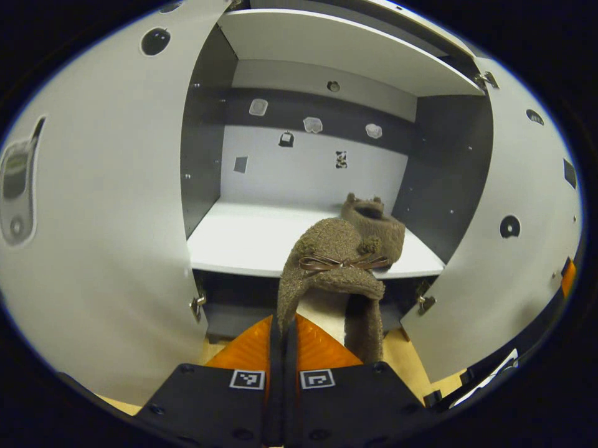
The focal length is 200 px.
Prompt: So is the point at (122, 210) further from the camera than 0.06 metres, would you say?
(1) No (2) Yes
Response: (2) Yes

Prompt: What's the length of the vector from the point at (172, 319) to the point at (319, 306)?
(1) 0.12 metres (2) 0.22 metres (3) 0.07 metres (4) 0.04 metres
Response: (2) 0.22 metres

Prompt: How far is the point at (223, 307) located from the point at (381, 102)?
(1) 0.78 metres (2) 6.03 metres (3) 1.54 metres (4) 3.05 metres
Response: (1) 0.78 metres

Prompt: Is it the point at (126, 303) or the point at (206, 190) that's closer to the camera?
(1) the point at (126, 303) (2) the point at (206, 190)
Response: (1) the point at (126, 303)

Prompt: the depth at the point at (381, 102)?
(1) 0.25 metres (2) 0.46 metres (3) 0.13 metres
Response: (2) 0.46 metres

